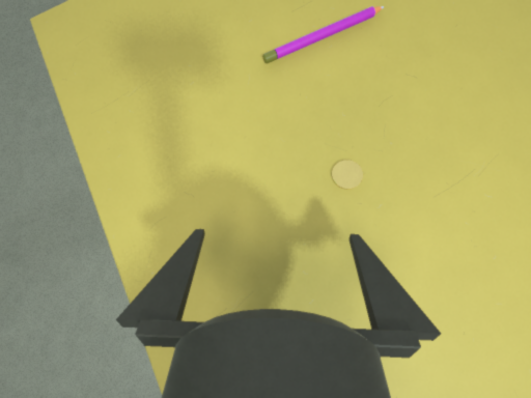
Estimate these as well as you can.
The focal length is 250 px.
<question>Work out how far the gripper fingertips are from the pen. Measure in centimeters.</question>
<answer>17.2 cm</answer>
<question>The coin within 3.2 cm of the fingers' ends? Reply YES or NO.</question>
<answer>NO</answer>
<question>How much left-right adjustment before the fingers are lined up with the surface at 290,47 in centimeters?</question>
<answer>0.9 cm right</answer>
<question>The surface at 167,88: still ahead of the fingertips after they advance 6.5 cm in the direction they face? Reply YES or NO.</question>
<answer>YES</answer>
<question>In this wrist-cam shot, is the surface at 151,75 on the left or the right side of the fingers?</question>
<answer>left</answer>
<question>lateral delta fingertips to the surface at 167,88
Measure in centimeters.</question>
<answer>9.3 cm left</answer>
